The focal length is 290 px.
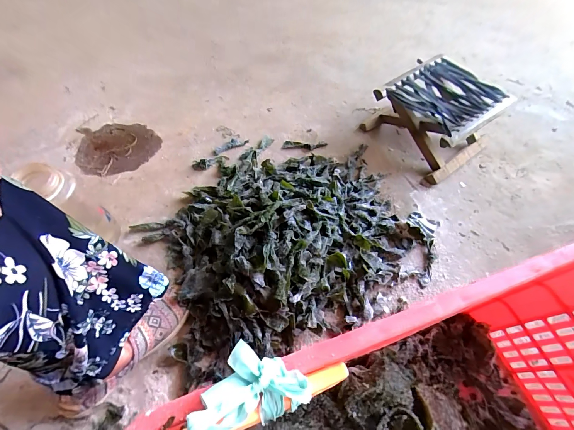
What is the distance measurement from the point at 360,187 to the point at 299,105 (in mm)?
343

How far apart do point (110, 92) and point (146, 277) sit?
69.6 cm

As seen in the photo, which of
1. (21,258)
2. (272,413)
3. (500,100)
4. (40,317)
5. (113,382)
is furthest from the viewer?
(500,100)

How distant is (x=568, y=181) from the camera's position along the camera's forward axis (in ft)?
2.361

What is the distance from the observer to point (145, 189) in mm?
658

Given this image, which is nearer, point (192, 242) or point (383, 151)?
point (192, 242)

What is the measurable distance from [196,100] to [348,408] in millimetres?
805

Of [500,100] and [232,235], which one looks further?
[500,100]

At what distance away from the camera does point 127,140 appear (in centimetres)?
72.9

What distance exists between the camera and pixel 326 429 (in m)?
0.303

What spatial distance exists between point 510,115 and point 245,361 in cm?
102.4

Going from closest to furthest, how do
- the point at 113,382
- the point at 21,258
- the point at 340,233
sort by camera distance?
the point at 21,258 < the point at 113,382 < the point at 340,233

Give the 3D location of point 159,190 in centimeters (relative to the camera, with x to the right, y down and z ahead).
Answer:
(-29.2, -5.6, 65.9)

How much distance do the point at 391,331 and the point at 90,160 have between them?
0.771 metres

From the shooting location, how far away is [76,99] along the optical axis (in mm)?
800

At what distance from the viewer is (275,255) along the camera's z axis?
0.481m

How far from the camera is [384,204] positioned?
2.124 feet

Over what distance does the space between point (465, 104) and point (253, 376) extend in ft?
2.389

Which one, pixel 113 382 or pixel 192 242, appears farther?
pixel 192 242

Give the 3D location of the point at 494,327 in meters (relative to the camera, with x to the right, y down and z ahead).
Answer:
(0.355, 0.192, 0.492)

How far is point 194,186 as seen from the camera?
0.656 metres

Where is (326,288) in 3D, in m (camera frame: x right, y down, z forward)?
(0.068, 0.127, 0.496)

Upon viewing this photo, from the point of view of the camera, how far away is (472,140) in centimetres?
74.9
